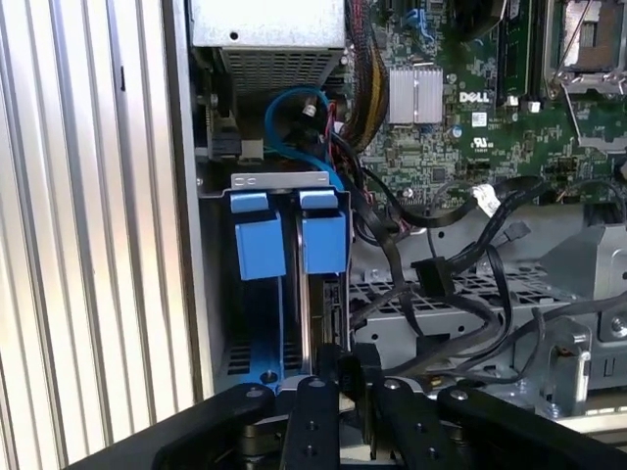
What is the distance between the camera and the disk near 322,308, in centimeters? The disk near 322,308 sits about 19.2 centimeters away.
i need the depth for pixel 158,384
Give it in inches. That's 13.5 inches.
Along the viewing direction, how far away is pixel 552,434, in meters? Roughly 0.084 meters.
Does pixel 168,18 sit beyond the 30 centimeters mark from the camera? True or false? False
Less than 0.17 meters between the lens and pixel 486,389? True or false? False
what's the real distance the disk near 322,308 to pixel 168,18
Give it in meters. Roughly 0.141 meters in a straight line.
